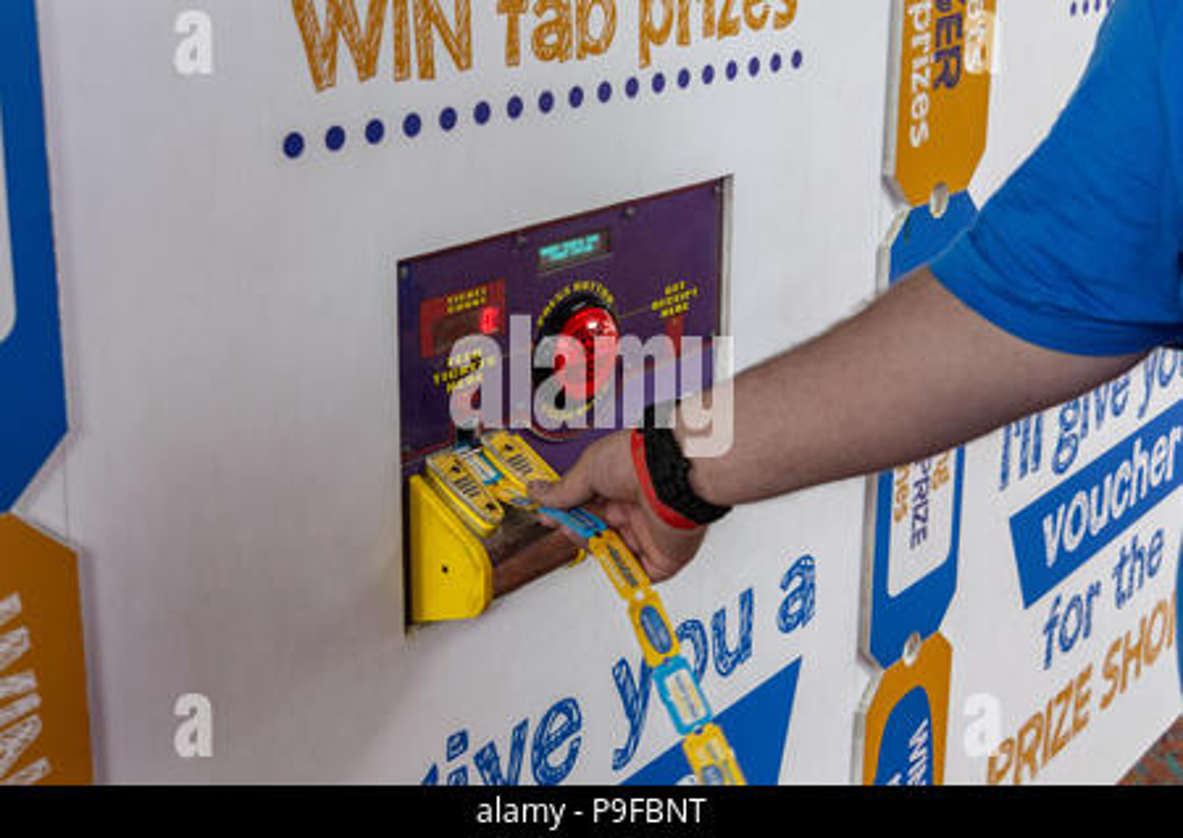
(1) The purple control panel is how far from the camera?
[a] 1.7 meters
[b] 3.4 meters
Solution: [a]
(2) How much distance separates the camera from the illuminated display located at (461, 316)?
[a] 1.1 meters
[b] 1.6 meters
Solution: [b]
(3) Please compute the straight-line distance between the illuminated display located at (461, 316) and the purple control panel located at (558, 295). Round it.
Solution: 0.1 meters
